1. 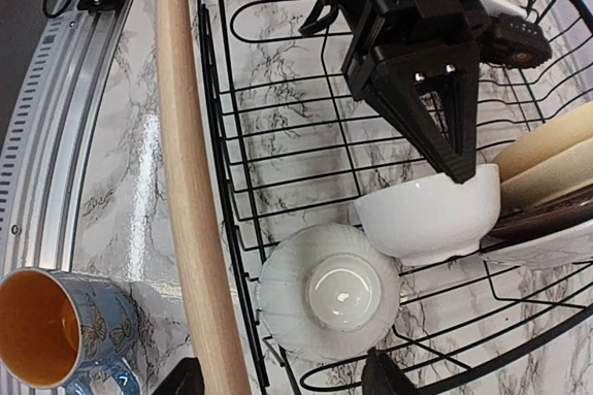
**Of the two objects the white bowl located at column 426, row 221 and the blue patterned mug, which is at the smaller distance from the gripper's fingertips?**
white bowl

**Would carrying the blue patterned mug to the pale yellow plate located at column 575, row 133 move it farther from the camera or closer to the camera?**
closer

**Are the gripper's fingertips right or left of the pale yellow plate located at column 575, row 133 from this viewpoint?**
left

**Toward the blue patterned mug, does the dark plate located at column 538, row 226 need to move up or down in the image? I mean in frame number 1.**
down

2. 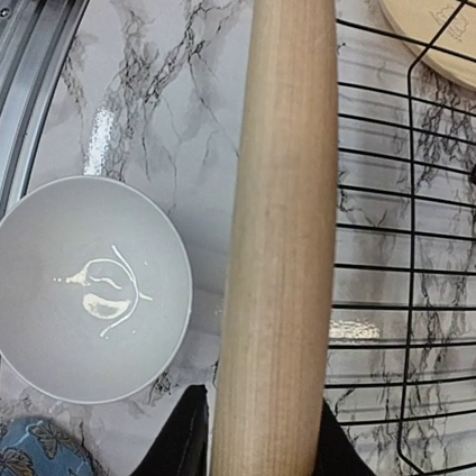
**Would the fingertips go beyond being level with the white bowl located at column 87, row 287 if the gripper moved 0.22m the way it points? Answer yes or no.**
Yes

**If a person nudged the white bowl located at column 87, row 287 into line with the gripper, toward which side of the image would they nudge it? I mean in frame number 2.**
right

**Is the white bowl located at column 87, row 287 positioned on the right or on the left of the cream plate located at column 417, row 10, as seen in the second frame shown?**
left

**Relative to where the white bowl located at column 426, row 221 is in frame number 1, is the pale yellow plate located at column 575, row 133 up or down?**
up

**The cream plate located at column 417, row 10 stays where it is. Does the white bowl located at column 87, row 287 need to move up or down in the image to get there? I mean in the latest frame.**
up

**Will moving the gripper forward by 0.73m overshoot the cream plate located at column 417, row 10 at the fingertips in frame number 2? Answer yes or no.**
Yes

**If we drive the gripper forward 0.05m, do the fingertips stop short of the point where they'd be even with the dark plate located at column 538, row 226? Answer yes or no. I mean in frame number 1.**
Yes

